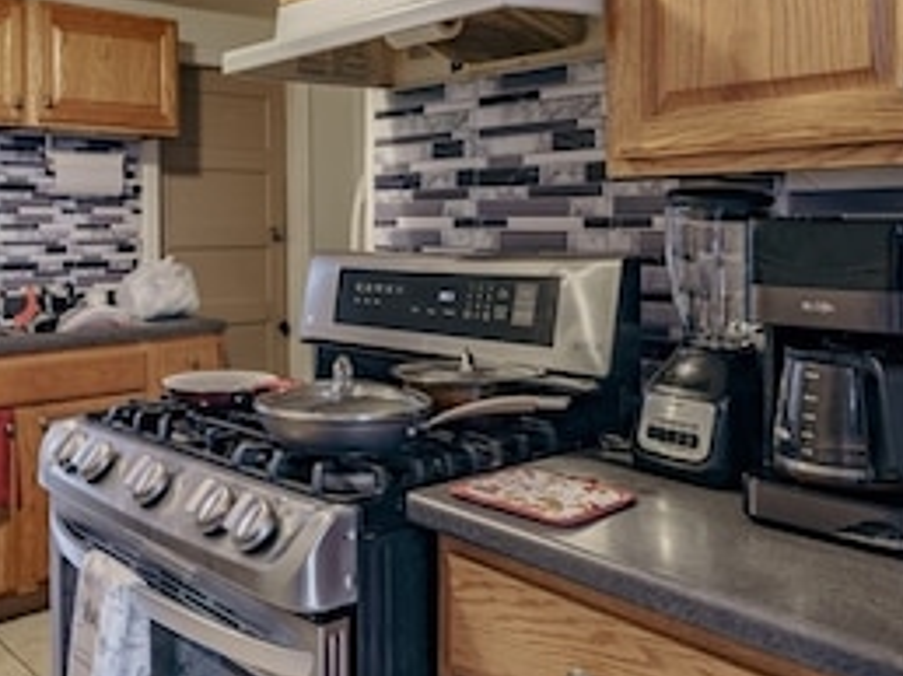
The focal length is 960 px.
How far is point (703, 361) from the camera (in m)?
1.271
